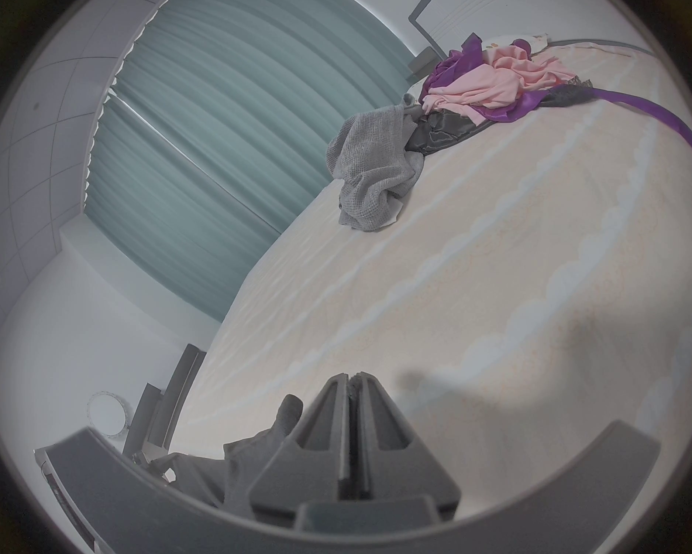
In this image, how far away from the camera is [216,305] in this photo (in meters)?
2.114

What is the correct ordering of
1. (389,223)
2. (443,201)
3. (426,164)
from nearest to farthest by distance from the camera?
(443,201)
(389,223)
(426,164)

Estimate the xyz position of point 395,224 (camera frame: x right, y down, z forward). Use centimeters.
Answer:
(5.9, -6.3, 22.1)

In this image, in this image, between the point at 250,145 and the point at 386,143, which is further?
the point at 250,145

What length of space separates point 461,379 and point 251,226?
178.3 centimetres

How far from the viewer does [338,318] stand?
0.630ft

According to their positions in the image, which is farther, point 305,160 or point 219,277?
point 219,277

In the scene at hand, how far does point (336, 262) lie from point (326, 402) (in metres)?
0.219

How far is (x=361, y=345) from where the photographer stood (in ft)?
0.487

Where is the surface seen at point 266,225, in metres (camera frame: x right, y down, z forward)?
(-0.688, -0.440, 1.551)

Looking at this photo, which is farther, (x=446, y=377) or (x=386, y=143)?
(x=386, y=143)

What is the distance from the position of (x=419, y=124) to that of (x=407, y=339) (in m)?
0.365

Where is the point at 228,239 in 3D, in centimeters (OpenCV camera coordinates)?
(-109.8, -35.0, 160.5)

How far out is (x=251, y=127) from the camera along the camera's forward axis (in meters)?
1.068

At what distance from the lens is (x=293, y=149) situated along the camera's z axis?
120.5 centimetres

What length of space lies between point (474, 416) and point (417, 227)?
167 millimetres

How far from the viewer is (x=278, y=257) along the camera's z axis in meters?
0.691

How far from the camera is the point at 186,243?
158.0 cm

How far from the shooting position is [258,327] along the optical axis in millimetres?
374

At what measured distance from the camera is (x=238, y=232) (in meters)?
1.569

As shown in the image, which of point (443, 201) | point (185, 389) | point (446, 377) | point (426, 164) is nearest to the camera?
point (446, 377)

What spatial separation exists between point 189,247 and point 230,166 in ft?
3.187

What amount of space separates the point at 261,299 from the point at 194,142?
61.63 inches
